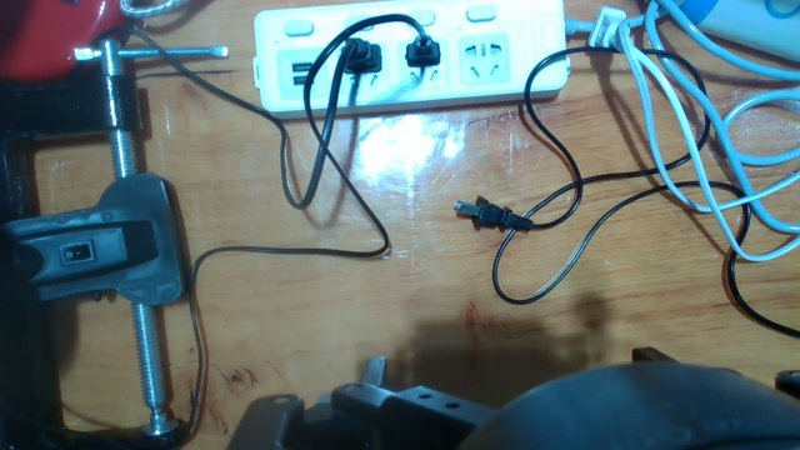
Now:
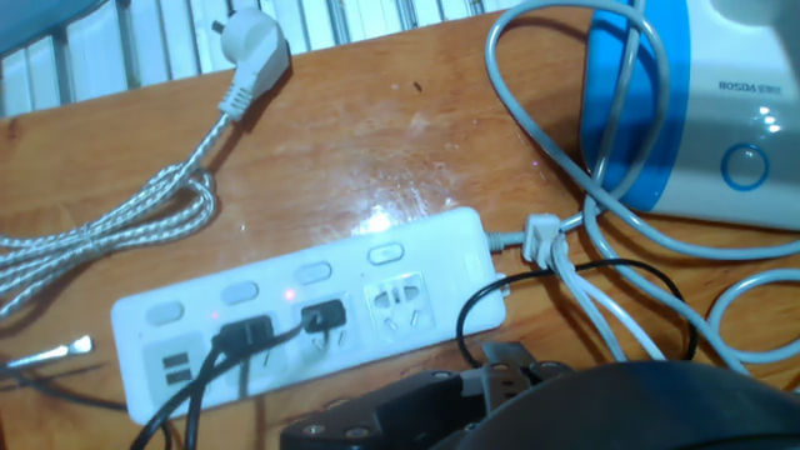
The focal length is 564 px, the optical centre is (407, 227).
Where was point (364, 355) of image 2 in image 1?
[449, 92]
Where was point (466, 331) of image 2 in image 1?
[533, 88]
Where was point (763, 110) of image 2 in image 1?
out of view
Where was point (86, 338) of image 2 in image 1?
[224, 46]
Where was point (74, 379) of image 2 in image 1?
[210, 77]
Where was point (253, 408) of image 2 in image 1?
[351, 124]
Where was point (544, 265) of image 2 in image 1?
[607, 44]
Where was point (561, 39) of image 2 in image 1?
out of view
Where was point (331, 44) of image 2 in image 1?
out of view
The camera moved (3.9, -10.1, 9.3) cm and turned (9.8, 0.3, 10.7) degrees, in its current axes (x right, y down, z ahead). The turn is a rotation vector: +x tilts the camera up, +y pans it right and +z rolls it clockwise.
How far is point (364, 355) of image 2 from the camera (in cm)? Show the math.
Match in image 1: (449, 92)
Lens distortion: small
Without the rotation = (449, 92) rotated by (-9.8, -0.3, -10.7) degrees = (429, 185)
Shift in y = 185 - 355 = -170 px
Pixels from centre = 185 - 227 = -42 px
Depth = (focal length * move down - pixels from centre * move ahead) / shift = (564 * (-10.1) - (-42) * 9.3) / (-170) = (-5696.4 - (-390.6)) / (-170) = -5305.8 / (-170) = 31.2 cm
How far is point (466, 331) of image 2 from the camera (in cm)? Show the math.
Match in image 1: (533, 88)
Lens distortion: small
Without the rotation = (533, 88) rotated by (-9.8, -0.3, -10.7) degrees = (508, 167)
Shift in y = 167 - 331 = -164 px
Pixels from centre = 167 - 227 = -60 px
Depth = (focal length * move down - pixels from centre * move ahead) / shift = (564 * (-10.1) - (-60) * 9.3) / (-164) = (-5696.4 - (-558)) / (-164) = -5138.4 / (-164) = 31.3 cm
